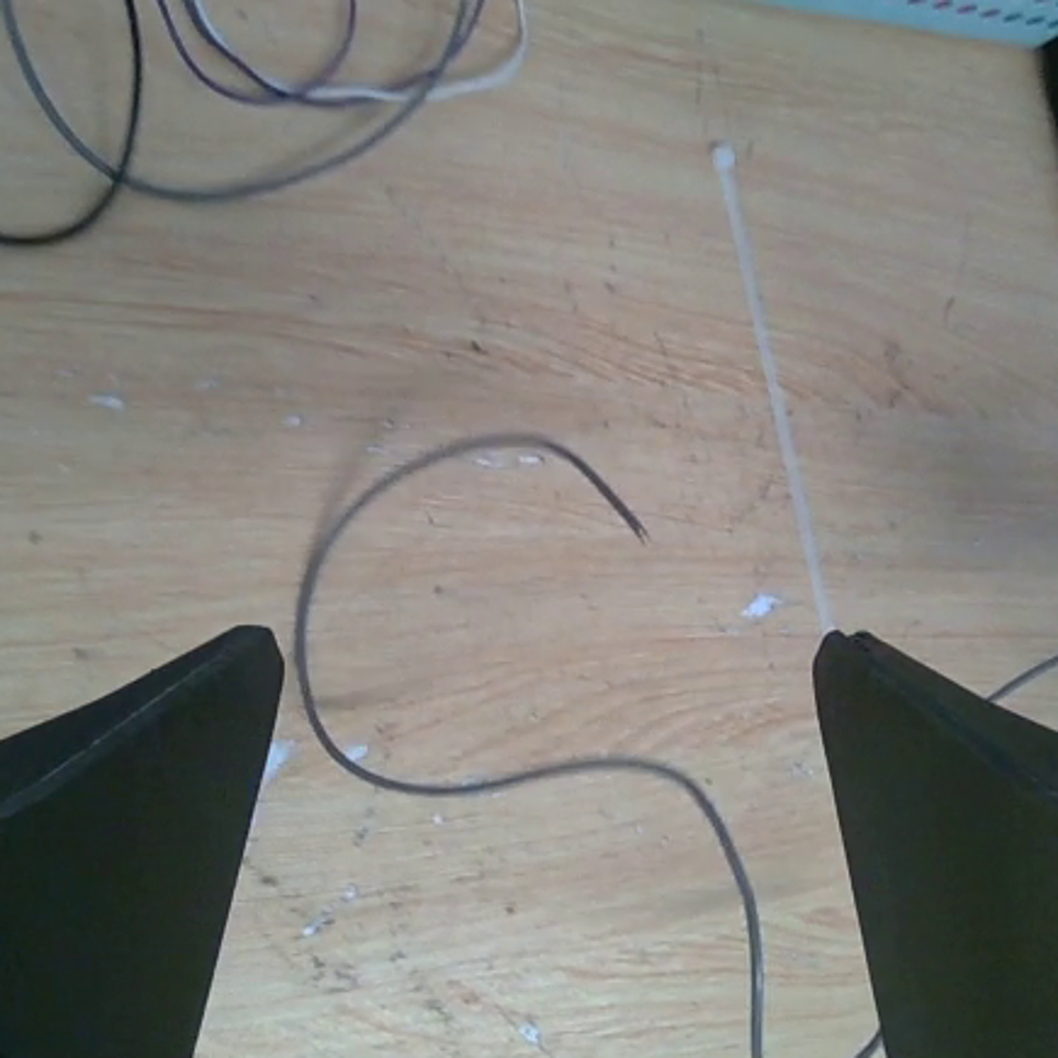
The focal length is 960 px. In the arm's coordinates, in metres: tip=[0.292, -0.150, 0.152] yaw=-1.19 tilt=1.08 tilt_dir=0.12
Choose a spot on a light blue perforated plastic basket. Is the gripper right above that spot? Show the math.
Light blue perforated plastic basket: at (1022, 3)
Spot straight below the gripper: (306, 673)
Gap right in the image ≈ 0.291 m
Gap up in the image ≈ 0.289 m
Image right, in the arm's axes = (cos(yaw), sin(yaw)) = (cos(-1.19), sin(-1.19)) = (0.372, -0.928)
Image up, in the arm's axes = (-sin(yaw), cos(yaw)) = (0.928, 0.372)
Move = gap right · image right + gap up · image up = 0.291 · (0.372, -0.928) + 0.289 · (0.928, 0.372) = (0.376, -0.163) m
Goal = tip + move = (0.292, -0.150) + (0.376, -0.163) = (0.668, -0.313) m
Length of the move = √(0.376² + (-0.163)²) = 0.410 m
Lined up (within 0.02 m)? 0.410 ≥ 0.02, so no
